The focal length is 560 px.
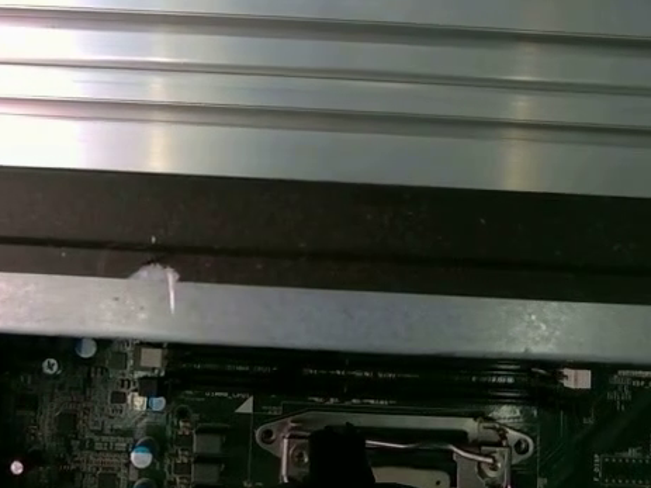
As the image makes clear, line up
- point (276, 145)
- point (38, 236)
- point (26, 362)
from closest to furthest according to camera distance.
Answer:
point (38, 236)
point (26, 362)
point (276, 145)

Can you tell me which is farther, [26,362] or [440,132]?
[440,132]

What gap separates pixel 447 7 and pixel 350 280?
0.214m

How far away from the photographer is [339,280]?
0.203 feet

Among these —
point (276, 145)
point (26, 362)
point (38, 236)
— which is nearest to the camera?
point (38, 236)

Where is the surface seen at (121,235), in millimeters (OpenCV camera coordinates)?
(-22, -1, 59)

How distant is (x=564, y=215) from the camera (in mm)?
62

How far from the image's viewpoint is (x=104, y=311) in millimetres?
60

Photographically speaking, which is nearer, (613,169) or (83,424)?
(83,424)

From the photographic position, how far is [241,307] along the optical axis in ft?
0.201

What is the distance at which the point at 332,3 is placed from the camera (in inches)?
9.37

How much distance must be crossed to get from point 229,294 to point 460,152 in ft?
0.648

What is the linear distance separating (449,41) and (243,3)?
0.297ft

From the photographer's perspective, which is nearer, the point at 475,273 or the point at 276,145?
the point at 475,273

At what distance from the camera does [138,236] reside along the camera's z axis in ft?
0.195

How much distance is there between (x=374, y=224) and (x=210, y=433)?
0.163 meters

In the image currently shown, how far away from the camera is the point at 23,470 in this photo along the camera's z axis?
191mm

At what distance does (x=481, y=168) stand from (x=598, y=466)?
0.404ft

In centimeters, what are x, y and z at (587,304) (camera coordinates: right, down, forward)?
(2.9, 0.7, 6.4)

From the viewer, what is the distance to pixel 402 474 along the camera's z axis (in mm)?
202

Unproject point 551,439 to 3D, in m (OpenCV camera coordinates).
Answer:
(0.084, 0.073, 0.214)

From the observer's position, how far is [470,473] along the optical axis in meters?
0.205

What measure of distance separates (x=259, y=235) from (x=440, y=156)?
0.632 ft
